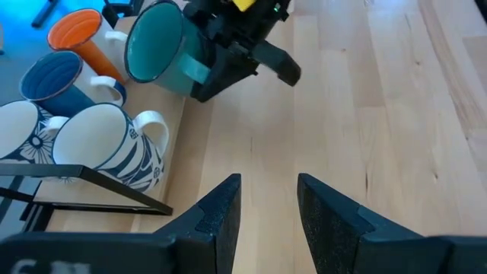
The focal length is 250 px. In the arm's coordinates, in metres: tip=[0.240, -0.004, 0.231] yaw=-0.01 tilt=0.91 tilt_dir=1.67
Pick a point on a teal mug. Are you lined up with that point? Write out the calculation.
Teal mug: at (166, 49)
Spot straight below the gripper: (281, 252)
Gap right in the image ≈ -0.125 m
Gap up in the image ≈ 0.224 m
Image right, in the arm's axes = (cos(yaw), sin(yaw)) = (cos(-0.01), sin(-0.01)) = (1.000, -0.010)
Image up, in the arm's axes = (-sin(yaw), cos(yaw)) = (0.010, 1.000)
Move = gap right × image right + gap up × image up = -0.125 × (1.000, -0.010) + 0.224 × (0.010, 1.000) = (-0.123, 0.225) m
New position = tip + move = (0.240, -0.004) + (-0.123, 0.225) = (0.117, 0.221) m
Distance to move = √((-0.123)² + 0.225²) = 0.256 m
Lined up (within 0.02 m)? 0.256 ≥ 0.02, so no
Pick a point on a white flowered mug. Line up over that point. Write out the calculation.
White flowered mug: at (26, 136)
Spot straight below the gripper: (281, 252)
Gap right in the image ≈ -0.280 m
Gap up in the image ≈ 0.111 m
Image right, in the arm's axes = (cos(yaw), sin(yaw)) = (cos(-0.01), sin(-0.01)) = (1.000, -0.010)
Image up, in the arm's axes = (-sin(yaw), cos(yaw)) = (0.010, 1.000)
Move = gap right × image right + gap up × image up = -0.280 × (1.000, -0.010) + 0.111 × (0.010, 1.000) = (-0.279, 0.114) m
New position = tip + move = (0.240, -0.004) + (-0.279, 0.114) = (-0.039, 0.110) m
Distance to move = √((-0.279)² + 0.114²) = 0.301 m
Already lined up (within 0.02 m)? 0.301 ≥ 0.02, so no
